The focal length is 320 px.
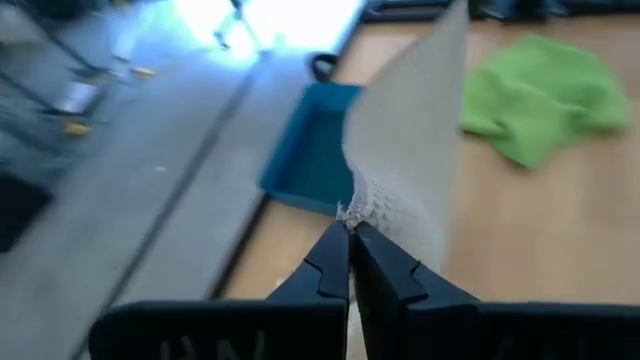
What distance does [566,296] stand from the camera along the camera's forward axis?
402 mm

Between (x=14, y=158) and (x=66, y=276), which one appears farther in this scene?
(x=14, y=158)

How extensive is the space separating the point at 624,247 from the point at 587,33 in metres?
0.431

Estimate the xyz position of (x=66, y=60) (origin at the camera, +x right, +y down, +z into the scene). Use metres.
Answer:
(-2.538, -1.214, 3.170)

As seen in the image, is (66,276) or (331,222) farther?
(66,276)

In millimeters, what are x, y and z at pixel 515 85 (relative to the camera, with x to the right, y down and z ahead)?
(332, -168, 554)

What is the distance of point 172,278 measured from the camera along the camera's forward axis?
5.219ft

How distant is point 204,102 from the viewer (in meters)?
2.351

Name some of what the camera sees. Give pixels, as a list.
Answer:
- grey towel [356,208]

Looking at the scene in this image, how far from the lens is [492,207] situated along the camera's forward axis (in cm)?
49.0

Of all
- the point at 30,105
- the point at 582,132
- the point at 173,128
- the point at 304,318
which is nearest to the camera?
the point at 304,318

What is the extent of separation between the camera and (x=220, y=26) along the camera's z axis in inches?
114.36

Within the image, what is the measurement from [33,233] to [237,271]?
92.01 inches

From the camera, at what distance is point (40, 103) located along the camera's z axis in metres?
2.758

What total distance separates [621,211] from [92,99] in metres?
3.554

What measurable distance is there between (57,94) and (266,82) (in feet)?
7.170

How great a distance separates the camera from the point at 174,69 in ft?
9.046

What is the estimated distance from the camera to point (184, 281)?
61.33 inches
